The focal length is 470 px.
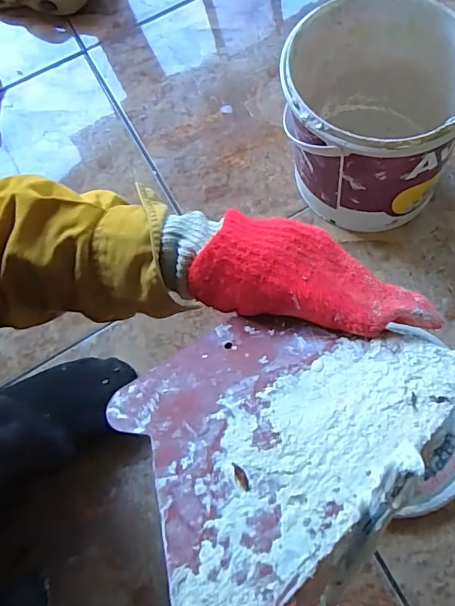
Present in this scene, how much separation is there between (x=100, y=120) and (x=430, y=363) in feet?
1.844

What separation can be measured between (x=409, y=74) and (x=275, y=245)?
37.0 cm

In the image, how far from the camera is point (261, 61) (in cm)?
61.5

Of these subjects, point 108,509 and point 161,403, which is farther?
point 108,509

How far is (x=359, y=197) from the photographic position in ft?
1.477

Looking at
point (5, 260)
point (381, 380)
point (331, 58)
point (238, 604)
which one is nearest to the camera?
point (238, 604)

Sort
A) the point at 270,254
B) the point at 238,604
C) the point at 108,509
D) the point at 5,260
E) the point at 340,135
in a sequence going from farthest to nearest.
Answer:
the point at 108,509 > the point at 340,135 > the point at 5,260 > the point at 270,254 > the point at 238,604

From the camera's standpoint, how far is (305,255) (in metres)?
0.273

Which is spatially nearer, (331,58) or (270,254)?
(270,254)

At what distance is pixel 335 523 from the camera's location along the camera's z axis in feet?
0.685

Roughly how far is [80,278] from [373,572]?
14.63 inches

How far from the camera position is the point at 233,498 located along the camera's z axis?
222 millimetres

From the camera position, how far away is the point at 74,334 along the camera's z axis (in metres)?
0.570

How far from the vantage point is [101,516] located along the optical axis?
20.50 inches

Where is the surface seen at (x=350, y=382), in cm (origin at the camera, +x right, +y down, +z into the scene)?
(6.7, 3.9, 24.9)

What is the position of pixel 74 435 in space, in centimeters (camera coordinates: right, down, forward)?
(-13.9, 11.8, 50.5)

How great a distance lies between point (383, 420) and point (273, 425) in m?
0.054

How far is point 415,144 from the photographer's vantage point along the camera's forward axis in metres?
0.349

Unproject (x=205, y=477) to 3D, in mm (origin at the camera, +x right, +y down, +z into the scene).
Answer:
(-6, 74, 230)

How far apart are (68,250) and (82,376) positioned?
0.240 metres

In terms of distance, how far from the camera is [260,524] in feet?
0.700
